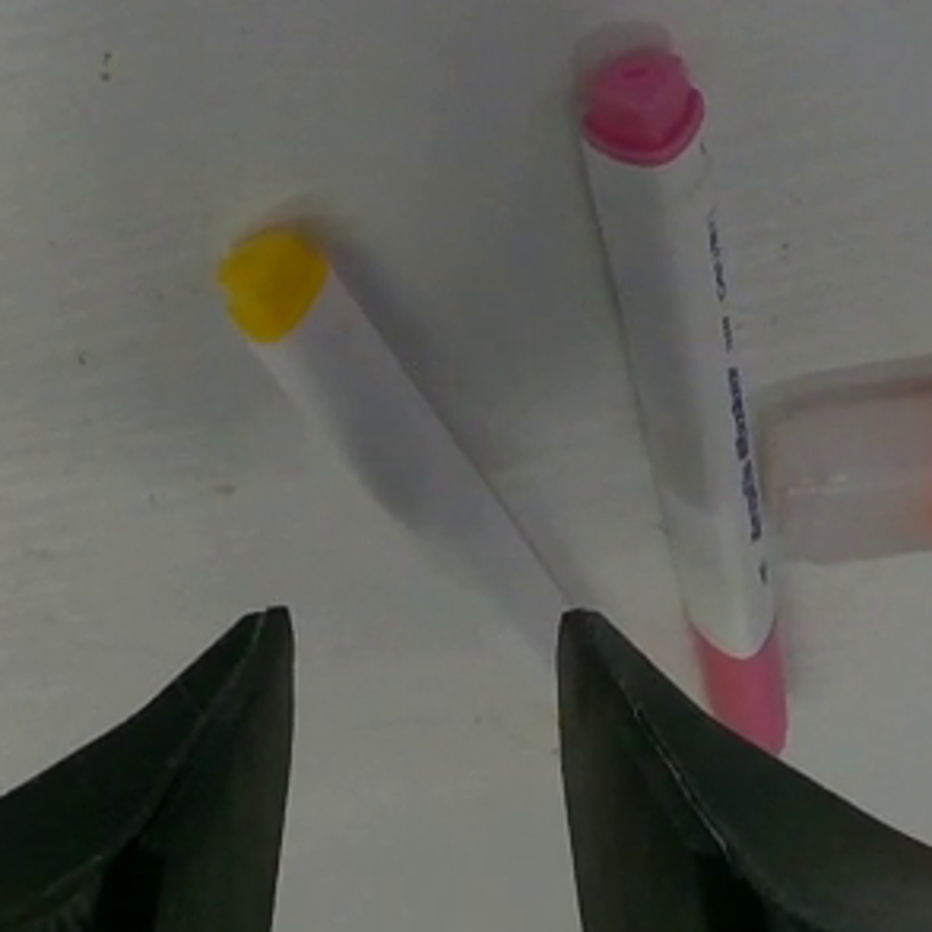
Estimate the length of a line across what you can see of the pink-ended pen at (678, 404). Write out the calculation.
Physical size ≈ 1.2 cm
Edge pixels: (642, 410), (742, 395)
Apparent size = sqrt((742 - 642)^2 + (410 - 395)^2) = 101 px
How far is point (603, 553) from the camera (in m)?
0.179
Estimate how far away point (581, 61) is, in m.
0.130
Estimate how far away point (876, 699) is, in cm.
20.8
